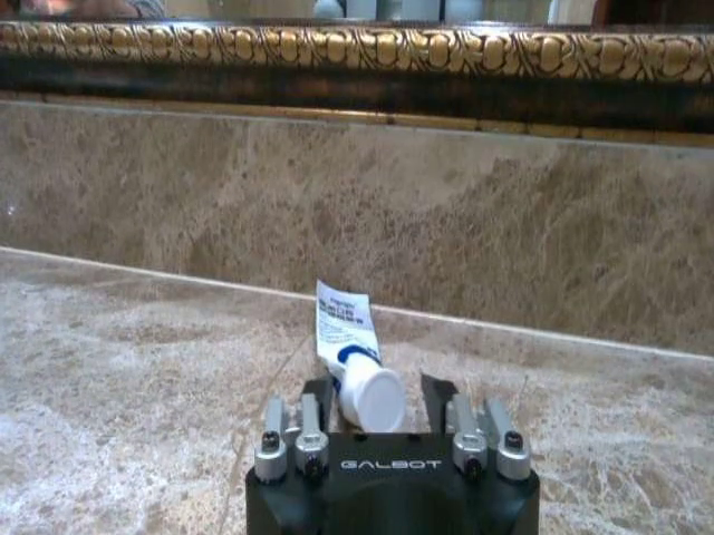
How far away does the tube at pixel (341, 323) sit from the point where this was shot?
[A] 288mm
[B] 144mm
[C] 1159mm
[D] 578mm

[A] 288mm

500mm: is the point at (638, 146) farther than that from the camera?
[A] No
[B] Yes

[A] No

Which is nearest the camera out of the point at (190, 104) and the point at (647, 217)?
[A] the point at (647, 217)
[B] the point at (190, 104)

[A] the point at (647, 217)

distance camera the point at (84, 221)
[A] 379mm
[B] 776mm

[A] 379mm

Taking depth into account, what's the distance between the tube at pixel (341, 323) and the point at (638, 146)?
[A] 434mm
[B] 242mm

[B] 242mm

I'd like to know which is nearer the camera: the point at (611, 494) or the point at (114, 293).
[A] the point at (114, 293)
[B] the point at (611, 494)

[B] the point at (611, 494)

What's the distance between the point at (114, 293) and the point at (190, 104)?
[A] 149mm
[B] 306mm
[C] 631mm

[A] 149mm

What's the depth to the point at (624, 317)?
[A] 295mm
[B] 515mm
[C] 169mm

[A] 295mm

